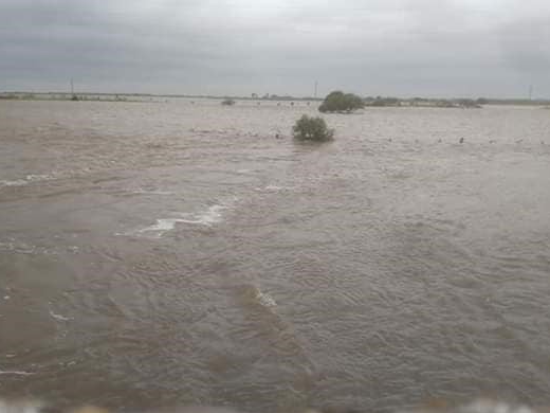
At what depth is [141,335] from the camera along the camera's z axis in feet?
20.7

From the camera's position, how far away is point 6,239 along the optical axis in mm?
9799

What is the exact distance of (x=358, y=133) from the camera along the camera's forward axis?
46388mm

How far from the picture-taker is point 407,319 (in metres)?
7.13

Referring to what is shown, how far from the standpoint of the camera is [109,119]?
56.7 m

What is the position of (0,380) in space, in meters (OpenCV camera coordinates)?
(-2.92, 1.85, 5.15)

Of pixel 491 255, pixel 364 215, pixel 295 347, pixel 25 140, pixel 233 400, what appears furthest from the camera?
pixel 25 140

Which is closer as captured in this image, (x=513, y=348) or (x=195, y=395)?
(x=195, y=395)

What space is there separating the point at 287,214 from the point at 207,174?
7777 mm

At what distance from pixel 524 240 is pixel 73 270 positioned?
31.2ft

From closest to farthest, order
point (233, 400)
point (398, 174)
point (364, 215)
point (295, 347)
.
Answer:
point (233, 400)
point (295, 347)
point (364, 215)
point (398, 174)

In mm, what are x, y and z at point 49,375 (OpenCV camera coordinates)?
(-2460, 1837, 5298)

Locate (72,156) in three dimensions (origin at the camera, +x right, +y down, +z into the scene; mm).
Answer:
(-9629, -2387, 23401)

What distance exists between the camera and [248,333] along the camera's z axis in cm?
653

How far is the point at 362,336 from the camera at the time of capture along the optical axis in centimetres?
658

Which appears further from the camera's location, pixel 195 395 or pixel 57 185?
pixel 57 185

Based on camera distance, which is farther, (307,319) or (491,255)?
(491,255)

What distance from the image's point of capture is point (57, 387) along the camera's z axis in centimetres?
509

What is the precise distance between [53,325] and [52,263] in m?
2.53

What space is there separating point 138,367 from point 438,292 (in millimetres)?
4907

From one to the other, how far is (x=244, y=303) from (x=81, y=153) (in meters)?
20.1

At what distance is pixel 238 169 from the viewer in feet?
73.1

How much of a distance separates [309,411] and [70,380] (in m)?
4.76
